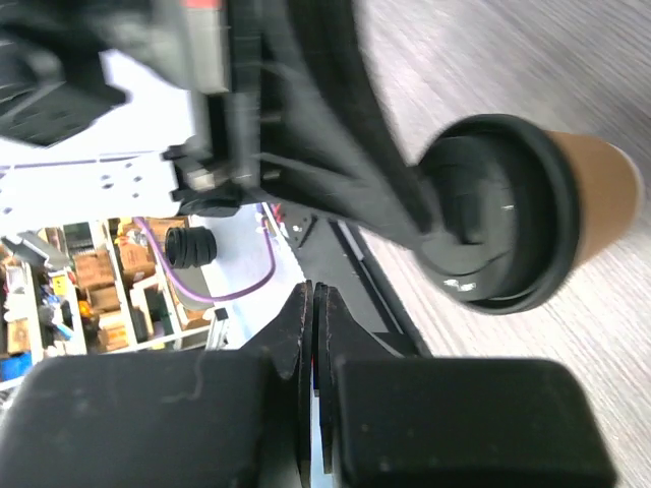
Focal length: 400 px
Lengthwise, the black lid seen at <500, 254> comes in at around 0.079m.
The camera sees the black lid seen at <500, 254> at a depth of 0.151m.
